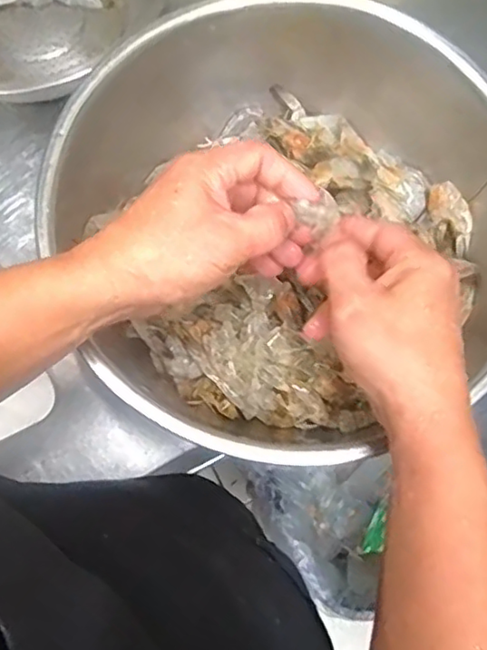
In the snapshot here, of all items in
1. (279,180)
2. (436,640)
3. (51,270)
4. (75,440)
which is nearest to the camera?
(436,640)

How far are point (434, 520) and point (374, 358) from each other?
0.270ft

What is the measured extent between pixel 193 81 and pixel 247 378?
0.236 meters

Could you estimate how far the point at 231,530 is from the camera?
1.297 feet

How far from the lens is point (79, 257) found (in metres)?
0.337

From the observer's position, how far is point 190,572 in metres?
0.301

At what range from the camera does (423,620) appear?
28.7 cm

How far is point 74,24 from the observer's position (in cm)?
57.7

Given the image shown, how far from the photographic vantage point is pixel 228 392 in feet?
1.438

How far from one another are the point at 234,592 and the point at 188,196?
20.4cm

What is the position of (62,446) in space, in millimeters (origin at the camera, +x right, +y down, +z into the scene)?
(-139, 93, 481)

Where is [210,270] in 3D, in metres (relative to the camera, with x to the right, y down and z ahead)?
(-0.017, -0.029, 0.338)

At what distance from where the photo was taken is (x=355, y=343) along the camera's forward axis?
32.5cm

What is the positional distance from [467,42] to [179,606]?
55.3cm

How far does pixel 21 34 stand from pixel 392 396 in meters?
0.485

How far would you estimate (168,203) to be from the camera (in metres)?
0.331

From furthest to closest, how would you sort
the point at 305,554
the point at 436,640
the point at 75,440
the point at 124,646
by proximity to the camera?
the point at 305,554 > the point at 75,440 > the point at 436,640 > the point at 124,646

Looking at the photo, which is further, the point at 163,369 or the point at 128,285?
the point at 163,369

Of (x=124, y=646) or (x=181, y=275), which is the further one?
(x=181, y=275)

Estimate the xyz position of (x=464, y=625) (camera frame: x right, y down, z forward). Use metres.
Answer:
(0.097, 0.133, 0.276)

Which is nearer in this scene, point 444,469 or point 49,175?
point 444,469

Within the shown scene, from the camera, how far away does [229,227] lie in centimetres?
33.5

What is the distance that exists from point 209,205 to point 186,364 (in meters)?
0.152
